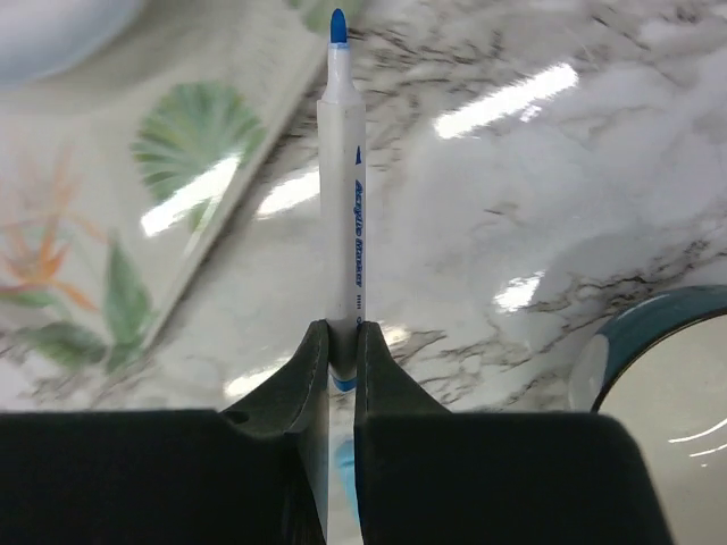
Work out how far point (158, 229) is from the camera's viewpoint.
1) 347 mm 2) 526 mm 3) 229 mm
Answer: 3) 229 mm
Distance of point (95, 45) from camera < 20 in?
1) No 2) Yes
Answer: 2) Yes
